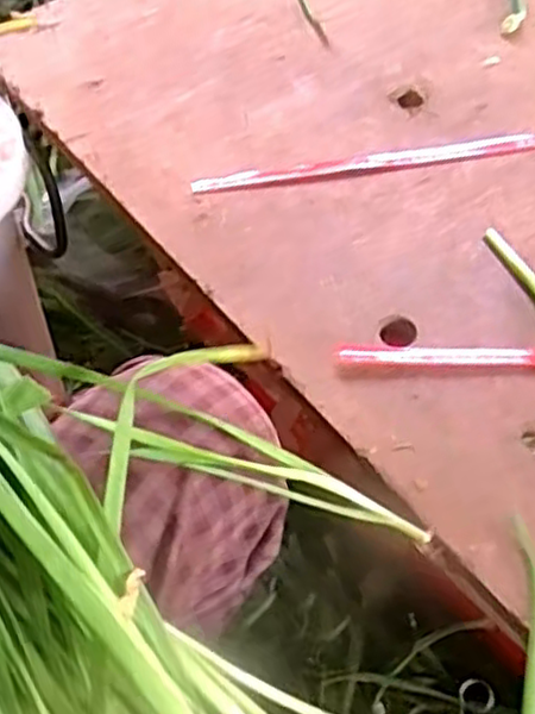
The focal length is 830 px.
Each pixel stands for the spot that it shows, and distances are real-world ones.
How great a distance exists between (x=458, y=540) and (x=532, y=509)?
4.4cm

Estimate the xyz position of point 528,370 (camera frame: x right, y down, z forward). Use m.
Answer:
(0.145, 0.008, 0.465)

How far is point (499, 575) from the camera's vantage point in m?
0.402

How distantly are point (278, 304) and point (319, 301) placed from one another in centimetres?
2.4

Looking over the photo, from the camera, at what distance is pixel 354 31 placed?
0.616 meters

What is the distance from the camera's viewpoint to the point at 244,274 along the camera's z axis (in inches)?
19.59

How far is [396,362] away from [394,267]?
6.9 cm

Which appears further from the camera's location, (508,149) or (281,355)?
(508,149)

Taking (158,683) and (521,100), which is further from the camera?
(521,100)

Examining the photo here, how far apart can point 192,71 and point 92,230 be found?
0.299 meters

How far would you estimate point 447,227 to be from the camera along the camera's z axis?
519mm

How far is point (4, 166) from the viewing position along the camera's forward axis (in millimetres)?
554

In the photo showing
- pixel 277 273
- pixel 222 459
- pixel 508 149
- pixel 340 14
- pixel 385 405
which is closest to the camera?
pixel 222 459

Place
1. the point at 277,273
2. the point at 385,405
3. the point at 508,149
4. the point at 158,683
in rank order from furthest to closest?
1. the point at 508,149
2. the point at 277,273
3. the point at 385,405
4. the point at 158,683

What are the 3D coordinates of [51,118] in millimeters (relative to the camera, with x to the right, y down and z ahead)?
(-142, -155, 564)

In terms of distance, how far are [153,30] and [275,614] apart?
44.9cm

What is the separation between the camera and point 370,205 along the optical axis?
52.8cm

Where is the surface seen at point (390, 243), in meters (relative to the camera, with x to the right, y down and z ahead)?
(0.074, -0.067, 0.513)

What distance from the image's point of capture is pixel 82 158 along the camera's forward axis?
1.790 ft

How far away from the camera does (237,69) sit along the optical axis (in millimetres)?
591

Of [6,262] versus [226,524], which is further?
[6,262]

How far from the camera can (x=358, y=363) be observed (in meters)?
0.459

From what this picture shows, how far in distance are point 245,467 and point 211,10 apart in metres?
0.398
